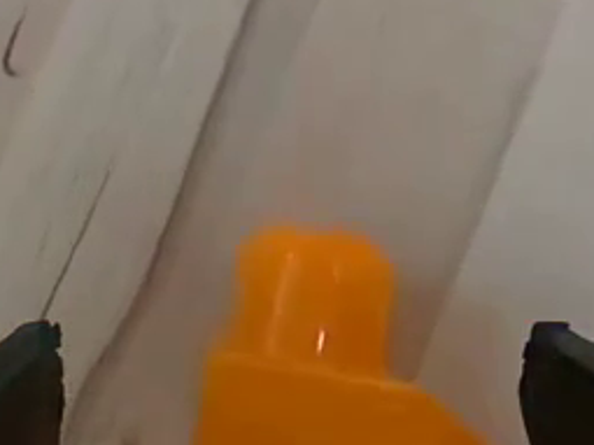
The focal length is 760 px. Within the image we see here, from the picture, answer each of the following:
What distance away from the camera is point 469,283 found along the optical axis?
146 mm

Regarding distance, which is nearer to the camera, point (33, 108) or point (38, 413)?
point (38, 413)

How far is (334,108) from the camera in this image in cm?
14.4

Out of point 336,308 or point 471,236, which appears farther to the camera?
point 471,236

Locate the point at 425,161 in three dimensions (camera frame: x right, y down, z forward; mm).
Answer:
(24, -11, 146)

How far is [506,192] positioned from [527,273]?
1.6 centimetres

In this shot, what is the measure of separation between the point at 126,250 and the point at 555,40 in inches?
3.58

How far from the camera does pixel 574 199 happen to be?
0.149 m

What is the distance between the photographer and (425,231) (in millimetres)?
145

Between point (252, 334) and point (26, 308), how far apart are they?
46 mm

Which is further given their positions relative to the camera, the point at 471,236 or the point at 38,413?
the point at 471,236

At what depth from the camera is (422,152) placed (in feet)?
0.478

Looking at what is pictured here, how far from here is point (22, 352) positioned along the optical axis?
0.089 meters

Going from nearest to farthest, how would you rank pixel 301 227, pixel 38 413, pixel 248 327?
pixel 38 413, pixel 248 327, pixel 301 227

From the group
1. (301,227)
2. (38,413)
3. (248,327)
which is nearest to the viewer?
(38,413)

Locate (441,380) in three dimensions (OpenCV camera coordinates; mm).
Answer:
(27, 30, 145)

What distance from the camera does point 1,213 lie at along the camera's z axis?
0.448ft

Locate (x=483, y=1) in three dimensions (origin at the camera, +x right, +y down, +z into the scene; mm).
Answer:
(35, -42, 148)

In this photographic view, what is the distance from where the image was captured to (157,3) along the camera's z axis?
141 mm

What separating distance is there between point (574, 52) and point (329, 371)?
0.081 m

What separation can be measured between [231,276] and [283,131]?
2.9cm

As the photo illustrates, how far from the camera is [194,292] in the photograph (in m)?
0.140

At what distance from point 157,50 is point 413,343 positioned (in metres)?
0.073
